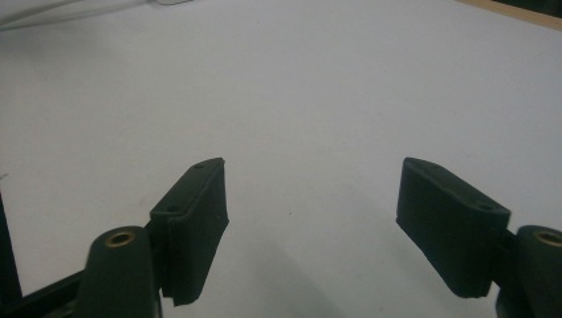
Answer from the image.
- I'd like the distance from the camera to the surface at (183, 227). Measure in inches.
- Approximately 2.6 inches
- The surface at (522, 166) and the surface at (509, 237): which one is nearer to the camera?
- The surface at (509, 237)
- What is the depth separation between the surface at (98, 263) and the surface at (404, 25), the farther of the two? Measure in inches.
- Approximately 10.7 inches
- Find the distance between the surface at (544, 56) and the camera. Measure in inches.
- Approximately 11.1 inches
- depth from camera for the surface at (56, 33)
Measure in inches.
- Approximately 13.0 inches
